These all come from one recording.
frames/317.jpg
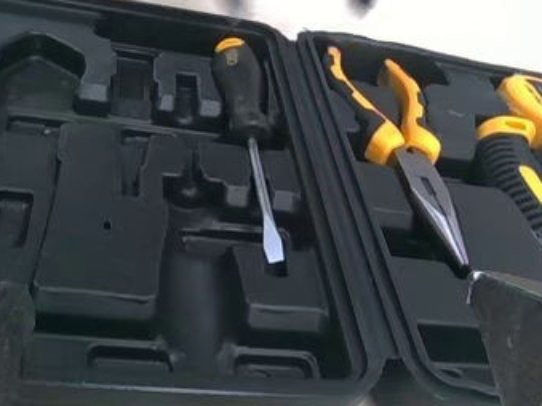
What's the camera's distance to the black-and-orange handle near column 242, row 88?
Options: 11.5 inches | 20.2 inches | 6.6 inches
11.5 inches
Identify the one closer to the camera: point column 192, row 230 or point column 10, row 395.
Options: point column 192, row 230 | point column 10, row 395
point column 10, row 395
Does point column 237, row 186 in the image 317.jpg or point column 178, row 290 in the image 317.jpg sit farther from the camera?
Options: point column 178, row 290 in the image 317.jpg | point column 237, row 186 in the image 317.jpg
point column 237, row 186 in the image 317.jpg
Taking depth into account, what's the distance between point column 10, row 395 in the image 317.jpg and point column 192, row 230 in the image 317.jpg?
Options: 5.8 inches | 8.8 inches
5.8 inches
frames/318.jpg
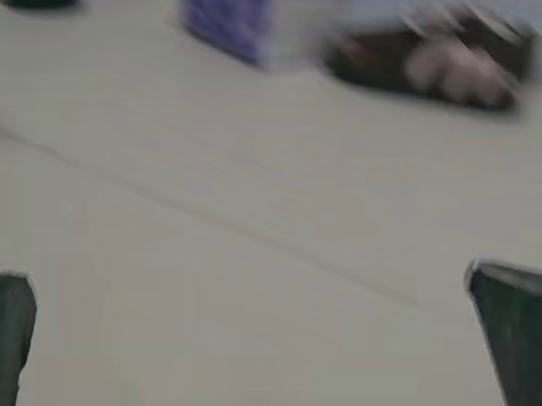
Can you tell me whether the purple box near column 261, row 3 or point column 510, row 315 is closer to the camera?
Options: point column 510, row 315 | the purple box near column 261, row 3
point column 510, row 315
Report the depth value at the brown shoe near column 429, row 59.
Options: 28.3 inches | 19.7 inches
19.7 inches
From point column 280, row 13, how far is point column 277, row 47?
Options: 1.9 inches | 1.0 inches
1.0 inches
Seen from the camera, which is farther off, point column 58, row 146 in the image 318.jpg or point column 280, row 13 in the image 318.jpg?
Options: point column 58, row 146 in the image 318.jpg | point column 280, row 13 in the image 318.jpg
point column 280, row 13 in the image 318.jpg
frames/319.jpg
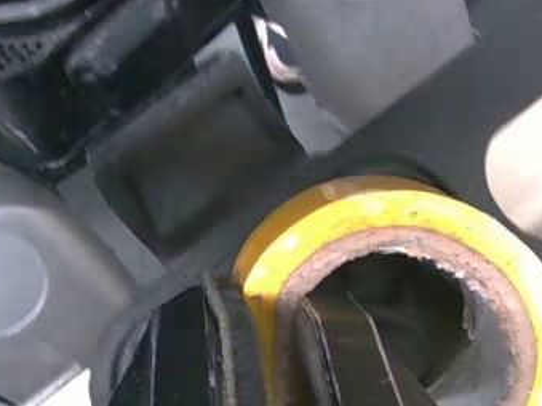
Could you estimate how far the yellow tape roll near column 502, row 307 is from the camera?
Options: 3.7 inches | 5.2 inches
3.7 inches
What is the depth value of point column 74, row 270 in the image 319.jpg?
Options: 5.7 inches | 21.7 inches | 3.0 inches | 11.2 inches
11.2 inches
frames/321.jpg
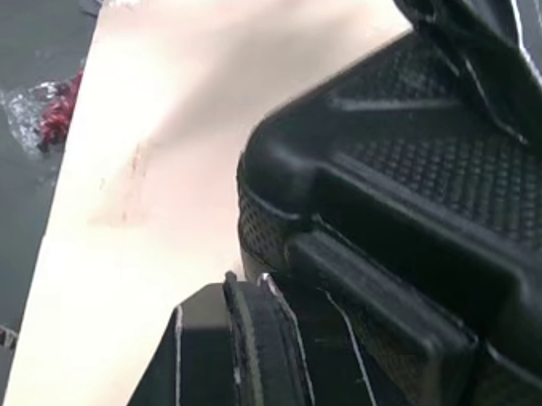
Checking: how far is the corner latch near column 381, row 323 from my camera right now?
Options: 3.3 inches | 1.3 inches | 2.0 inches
3.3 inches
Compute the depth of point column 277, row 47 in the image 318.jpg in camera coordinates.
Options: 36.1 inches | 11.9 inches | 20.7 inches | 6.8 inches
20.7 inches
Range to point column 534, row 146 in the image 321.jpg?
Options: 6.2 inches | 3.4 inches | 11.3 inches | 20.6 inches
3.4 inches
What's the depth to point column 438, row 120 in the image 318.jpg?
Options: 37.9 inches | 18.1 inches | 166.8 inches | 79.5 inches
18.1 inches
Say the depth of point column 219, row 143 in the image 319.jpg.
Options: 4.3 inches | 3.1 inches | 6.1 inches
4.3 inches
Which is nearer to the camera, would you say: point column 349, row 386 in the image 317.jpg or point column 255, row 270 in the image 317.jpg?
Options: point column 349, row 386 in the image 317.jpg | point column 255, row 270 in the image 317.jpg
point column 349, row 386 in the image 317.jpg
